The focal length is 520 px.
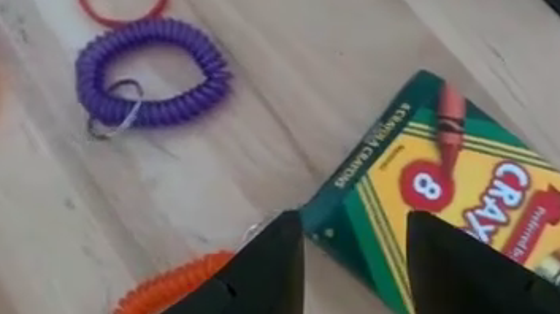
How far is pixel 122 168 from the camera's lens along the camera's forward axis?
0.185m

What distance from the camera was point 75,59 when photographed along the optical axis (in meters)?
0.197

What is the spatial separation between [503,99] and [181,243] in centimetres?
12.6

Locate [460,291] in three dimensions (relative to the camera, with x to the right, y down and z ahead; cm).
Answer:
(2.7, 2.0, 7.6)

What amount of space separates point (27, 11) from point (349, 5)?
0.412 ft

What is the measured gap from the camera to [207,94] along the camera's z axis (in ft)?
0.599

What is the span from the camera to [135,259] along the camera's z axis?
0.178 meters

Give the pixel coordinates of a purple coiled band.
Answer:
(151, 75)

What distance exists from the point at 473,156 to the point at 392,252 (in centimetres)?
4.2

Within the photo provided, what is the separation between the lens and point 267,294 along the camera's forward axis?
0.231 ft

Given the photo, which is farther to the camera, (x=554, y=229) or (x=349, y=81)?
(x=349, y=81)

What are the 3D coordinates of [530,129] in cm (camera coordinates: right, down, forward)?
(9.1, -1.0, 18.1)

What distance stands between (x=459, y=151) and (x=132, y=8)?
13.3 centimetres

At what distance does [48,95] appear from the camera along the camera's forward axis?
194 mm

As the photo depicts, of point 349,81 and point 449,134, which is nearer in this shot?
point 449,134

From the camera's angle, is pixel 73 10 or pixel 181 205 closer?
pixel 181 205

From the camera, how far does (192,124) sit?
18.8 centimetres

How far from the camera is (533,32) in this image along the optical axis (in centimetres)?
19.0
